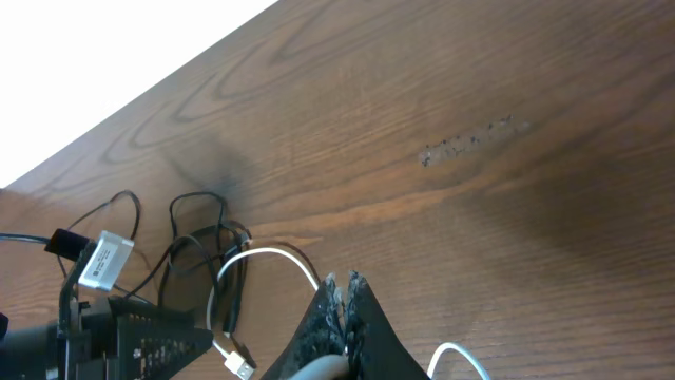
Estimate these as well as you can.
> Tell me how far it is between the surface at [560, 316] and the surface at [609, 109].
13.6 centimetres.
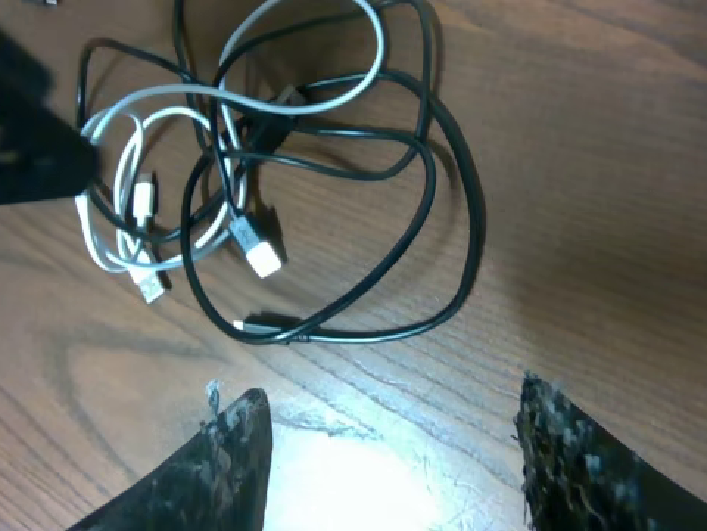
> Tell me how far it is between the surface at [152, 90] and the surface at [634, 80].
21.7 centimetres.
